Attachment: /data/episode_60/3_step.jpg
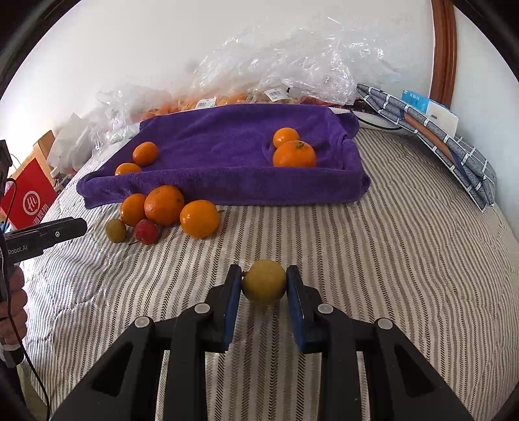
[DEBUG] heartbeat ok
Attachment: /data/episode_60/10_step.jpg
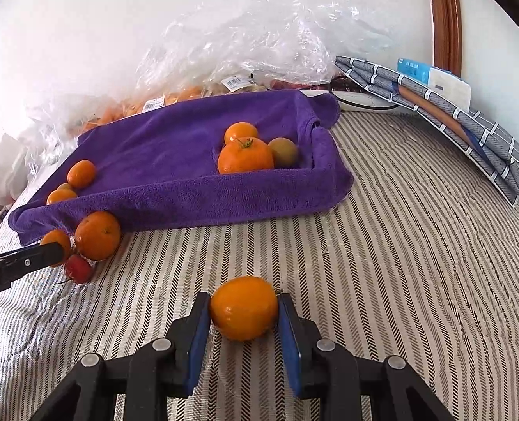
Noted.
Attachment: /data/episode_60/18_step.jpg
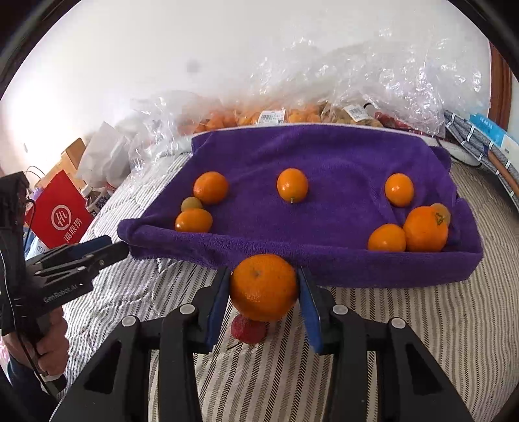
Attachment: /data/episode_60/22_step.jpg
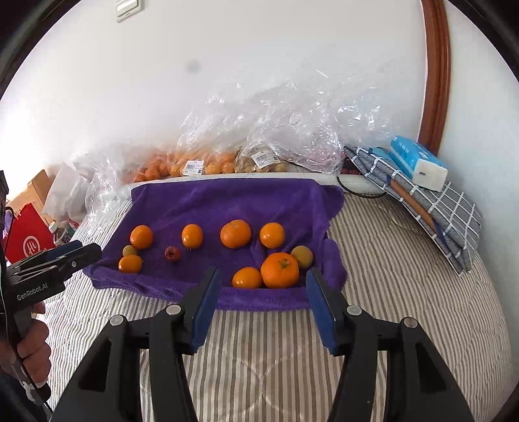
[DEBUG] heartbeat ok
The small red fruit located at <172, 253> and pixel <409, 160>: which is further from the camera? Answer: pixel <409, 160>
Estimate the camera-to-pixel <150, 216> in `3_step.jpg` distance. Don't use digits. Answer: six inches
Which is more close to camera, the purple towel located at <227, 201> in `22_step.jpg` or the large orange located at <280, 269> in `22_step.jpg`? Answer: the large orange
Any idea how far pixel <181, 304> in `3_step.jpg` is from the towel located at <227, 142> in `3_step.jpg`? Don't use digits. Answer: nine inches
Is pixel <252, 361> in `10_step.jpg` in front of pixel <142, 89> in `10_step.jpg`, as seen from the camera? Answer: yes
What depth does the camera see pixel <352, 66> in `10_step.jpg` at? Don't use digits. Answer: twelve inches
